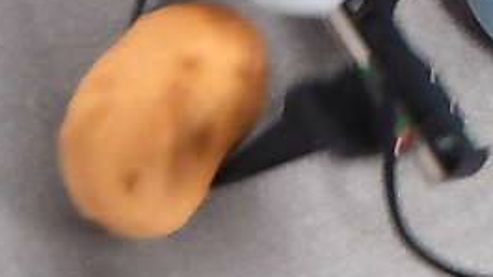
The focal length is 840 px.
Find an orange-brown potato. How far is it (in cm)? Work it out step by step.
Pixel: (172, 95)
Edges: (90, 219), (228, 9)
Size in the image = sqrt((228 - 90)^2 + (219 - 9)^2) = 251 px
Physical size ≈ 9.0 cm
Distance from the camera = focal length * physical size / size in the image = 840 * 9.0 / 251 = 30.1 cm
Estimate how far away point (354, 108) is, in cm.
26.2
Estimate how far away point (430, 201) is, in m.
0.344
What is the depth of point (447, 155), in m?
0.221
